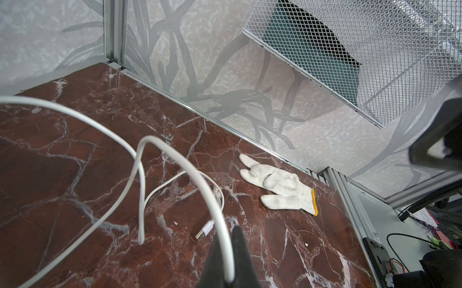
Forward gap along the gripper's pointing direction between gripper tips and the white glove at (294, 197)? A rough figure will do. Approx. 8 in.
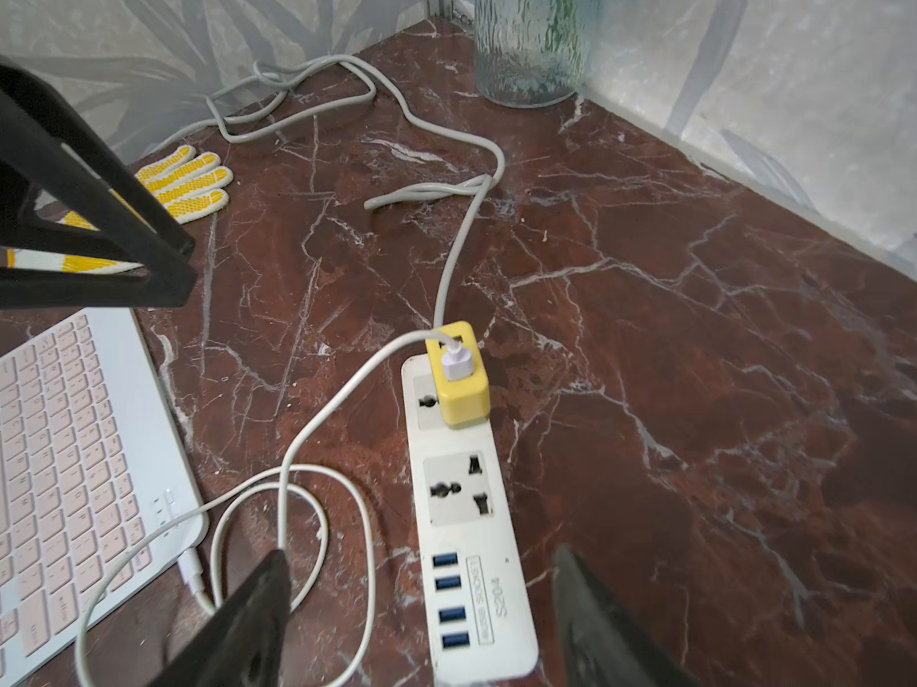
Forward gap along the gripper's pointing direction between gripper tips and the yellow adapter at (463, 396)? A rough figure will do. Approx. 4 in.
